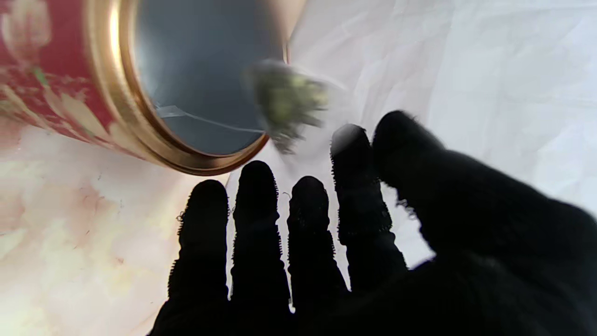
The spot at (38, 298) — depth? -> roughly 20cm
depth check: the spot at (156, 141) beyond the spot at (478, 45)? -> no
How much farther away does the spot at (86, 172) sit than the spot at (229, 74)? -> roughly 11cm
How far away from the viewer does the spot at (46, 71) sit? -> roughly 8cm
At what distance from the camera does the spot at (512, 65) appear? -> roughly 27cm
